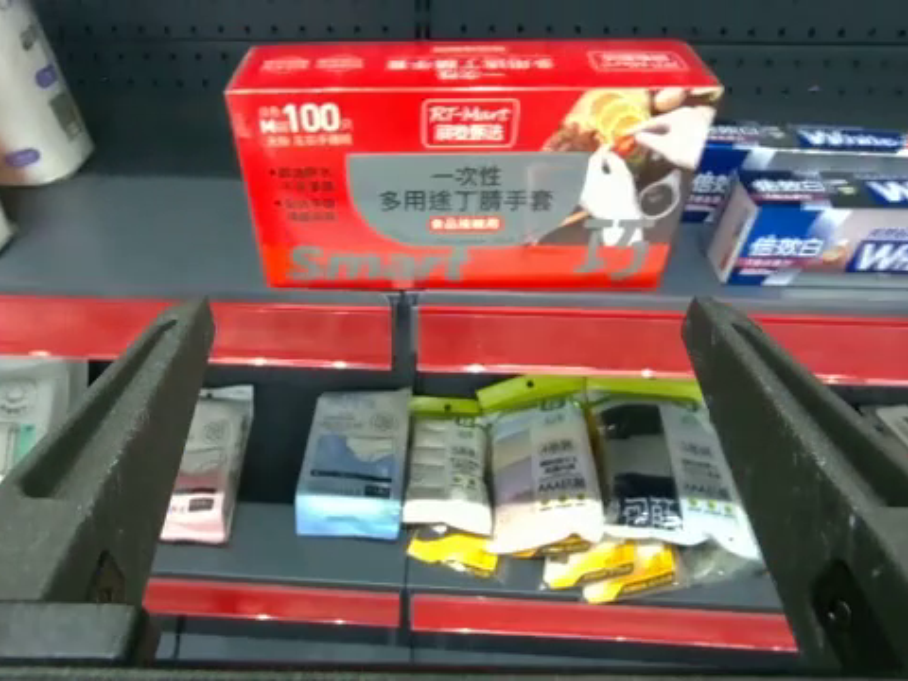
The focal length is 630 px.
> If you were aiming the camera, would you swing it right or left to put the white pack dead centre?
left
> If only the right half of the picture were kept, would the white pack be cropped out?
yes
